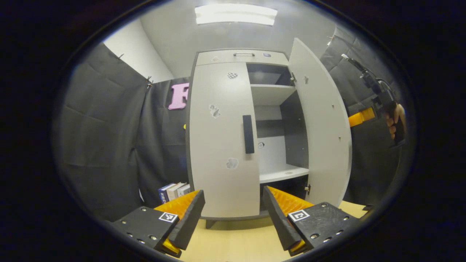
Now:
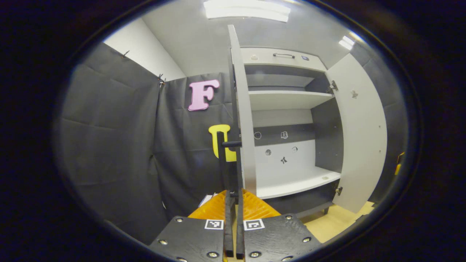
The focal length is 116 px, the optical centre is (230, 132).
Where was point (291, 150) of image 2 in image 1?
[257, 145]
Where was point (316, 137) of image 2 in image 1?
[285, 133]
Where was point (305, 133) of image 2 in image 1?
[272, 128]
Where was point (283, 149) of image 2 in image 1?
hidden
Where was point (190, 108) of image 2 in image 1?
[169, 107]
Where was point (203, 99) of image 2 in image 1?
[182, 99]
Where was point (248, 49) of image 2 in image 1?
[213, 52]
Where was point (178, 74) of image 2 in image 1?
[166, 76]
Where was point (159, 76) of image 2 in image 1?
[148, 78]
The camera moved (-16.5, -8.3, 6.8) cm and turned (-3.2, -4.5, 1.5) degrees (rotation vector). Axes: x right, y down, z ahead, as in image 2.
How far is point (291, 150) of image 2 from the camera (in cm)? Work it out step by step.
Match in image 1: (257, 145)
Lens distortion: too large to triangulate
Estimated depth ~ 68.5 cm
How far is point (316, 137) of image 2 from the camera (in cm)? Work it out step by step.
Match in image 1: (285, 133)
Lens distortion: too large to triangulate
Estimated depth ~ 64.1 cm
